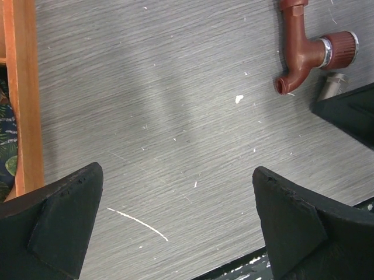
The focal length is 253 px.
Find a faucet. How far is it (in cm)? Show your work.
Location: (306, 49)
Edge pixels: (283, 46), (356, 50)
Apparent span = √((356 − 283)² + (50 − 46)²) = 73 px
True span ≈ 7.5 cm
Distance = focal length × true span / apparent span = 253 × 7.5 / 73 = 26.0 cm
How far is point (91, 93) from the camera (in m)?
0.242
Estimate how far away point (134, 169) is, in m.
0.265
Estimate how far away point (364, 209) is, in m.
0.342
